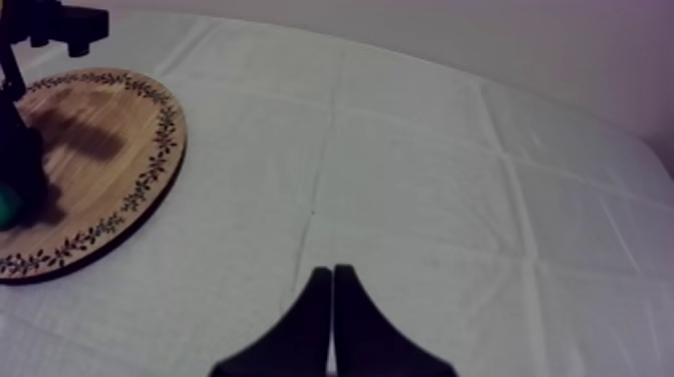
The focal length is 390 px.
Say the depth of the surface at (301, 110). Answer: About 44.3 cm
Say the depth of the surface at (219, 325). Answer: About 25.1 cm
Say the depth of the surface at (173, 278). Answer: About 26.7 cm
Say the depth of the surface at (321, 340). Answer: About 8.1 cm
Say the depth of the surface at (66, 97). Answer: About 37.1 cm
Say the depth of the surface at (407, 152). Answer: About 43.2 cm
